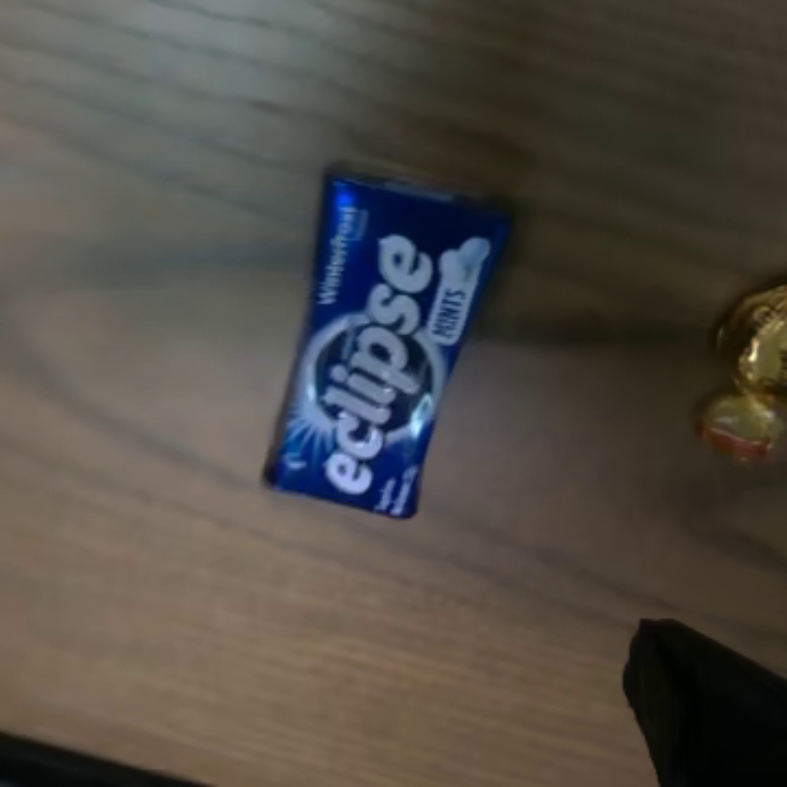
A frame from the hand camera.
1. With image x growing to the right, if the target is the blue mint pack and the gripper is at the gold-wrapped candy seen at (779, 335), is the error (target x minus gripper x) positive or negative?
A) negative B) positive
A) negative
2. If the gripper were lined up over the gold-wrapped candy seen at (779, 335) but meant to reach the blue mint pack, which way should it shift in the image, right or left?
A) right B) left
B) left
